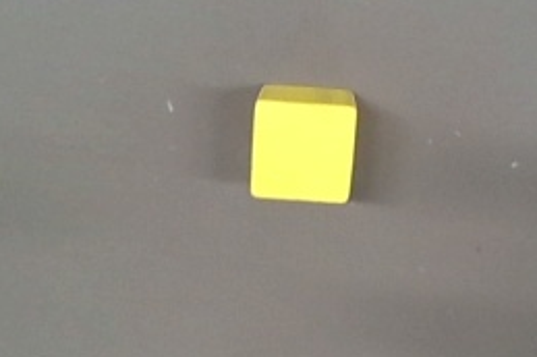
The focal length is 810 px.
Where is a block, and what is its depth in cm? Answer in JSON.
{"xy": [303, 146], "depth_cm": 39.5}
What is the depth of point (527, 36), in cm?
42.1
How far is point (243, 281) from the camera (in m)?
0.472
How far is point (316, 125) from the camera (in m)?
0.392
